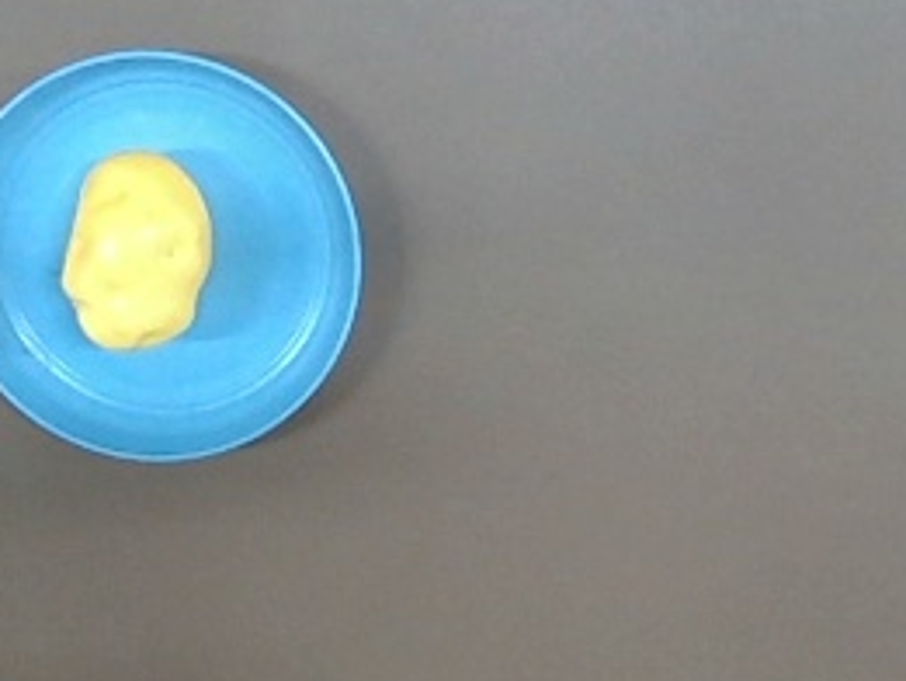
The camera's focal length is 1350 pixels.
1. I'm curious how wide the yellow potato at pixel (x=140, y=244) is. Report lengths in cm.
The breadth of the yellow potato at pixel (x=140, y=244) is about 6.4cm.
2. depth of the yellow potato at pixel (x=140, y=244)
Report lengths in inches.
Looking through the camera, the yellow potato at pixel (x=140, y=244) is about 23.7in away.
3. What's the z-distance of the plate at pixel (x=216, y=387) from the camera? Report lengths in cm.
Measured from the camera, the plate at pixel (x=216, y=387) is 66.7cm away.
